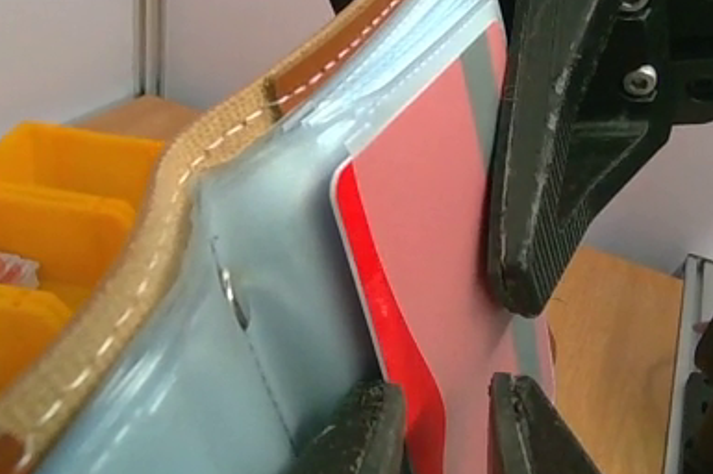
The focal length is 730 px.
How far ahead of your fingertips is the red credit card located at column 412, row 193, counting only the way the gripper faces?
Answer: 0.008 m.
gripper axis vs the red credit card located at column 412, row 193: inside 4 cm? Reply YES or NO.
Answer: YES.
